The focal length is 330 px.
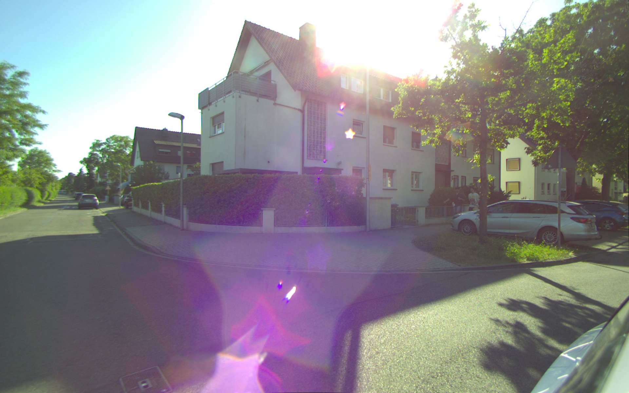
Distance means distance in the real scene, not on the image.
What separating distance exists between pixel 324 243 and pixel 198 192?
591 centimetres

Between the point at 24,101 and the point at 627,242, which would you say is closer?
the point at 627,242

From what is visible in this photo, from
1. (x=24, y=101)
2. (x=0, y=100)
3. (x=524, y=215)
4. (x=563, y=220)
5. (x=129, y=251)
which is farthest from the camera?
(x=24, y=101)

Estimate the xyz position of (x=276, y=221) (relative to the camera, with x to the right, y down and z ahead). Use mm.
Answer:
(-1219, 1012, 11861)

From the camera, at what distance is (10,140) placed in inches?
816

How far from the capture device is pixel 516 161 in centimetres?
4020

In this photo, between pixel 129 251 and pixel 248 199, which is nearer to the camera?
pixel 129 251

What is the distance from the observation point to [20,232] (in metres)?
12.9

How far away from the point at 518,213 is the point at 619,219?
354 inches

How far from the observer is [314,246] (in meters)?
9.28

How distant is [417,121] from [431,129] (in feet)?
1.55

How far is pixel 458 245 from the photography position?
922 centimetres

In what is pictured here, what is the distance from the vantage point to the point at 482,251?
8.41 m

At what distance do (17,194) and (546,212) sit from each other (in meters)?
39.6

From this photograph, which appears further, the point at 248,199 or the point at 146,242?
the point at 248,199

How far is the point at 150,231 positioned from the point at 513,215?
1343 cm

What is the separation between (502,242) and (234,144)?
1309 centimetres

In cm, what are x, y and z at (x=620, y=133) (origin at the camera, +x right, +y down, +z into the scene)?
(2101, -385, 2199)

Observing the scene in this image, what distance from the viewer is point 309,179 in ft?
39.1

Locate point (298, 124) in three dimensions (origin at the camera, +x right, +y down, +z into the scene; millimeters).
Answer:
(-592, -3432, 17112)

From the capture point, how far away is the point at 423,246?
9211 millimetres

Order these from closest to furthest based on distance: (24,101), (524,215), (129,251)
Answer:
(129,251) → (524,215) → (24,101)

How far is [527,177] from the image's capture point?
39.1 m
